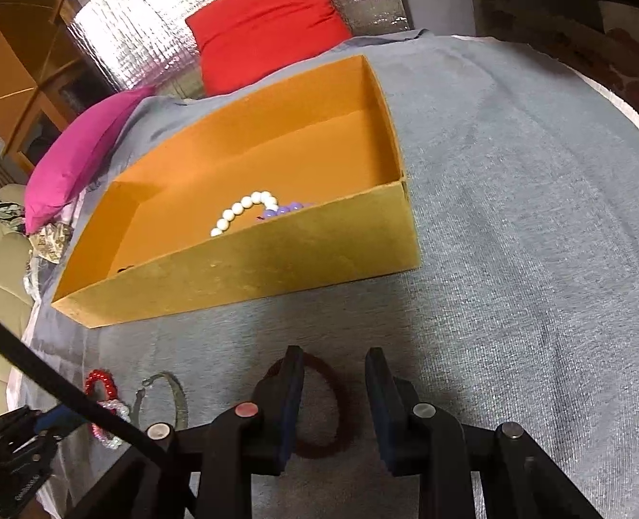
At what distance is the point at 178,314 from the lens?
8.19 inches

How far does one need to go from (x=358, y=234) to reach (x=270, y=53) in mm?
675

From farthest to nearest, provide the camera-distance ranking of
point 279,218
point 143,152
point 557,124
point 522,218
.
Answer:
point 143,152
point 557,124
point 522,218
point 279,218

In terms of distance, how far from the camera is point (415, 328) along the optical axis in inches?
5.44

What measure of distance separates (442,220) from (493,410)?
112mm

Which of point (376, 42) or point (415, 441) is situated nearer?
point (415, 441)

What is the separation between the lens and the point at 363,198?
0.371 ft

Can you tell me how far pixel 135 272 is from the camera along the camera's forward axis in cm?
16.0

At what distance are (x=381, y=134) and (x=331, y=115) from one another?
0.248 feet

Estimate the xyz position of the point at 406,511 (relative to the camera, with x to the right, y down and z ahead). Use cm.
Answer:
(3.7, 10.8, 8.8)

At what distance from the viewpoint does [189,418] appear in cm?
15.3

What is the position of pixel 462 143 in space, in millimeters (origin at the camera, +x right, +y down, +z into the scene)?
(109, -92, 196)

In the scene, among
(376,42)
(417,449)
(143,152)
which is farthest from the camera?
(143,152)

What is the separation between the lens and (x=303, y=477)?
11.3 cm

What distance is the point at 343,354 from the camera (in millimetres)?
144

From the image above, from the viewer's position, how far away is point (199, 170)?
333mm

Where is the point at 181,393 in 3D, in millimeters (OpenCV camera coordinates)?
(-93, 87, 166)

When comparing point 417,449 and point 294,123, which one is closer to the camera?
point 417,449

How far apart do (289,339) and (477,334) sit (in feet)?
0.329

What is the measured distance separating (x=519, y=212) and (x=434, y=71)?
0.764ft

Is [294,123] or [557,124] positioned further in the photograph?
[294,123]

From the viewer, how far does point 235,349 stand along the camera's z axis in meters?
0.170

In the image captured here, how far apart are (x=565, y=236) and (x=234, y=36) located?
82.9cm
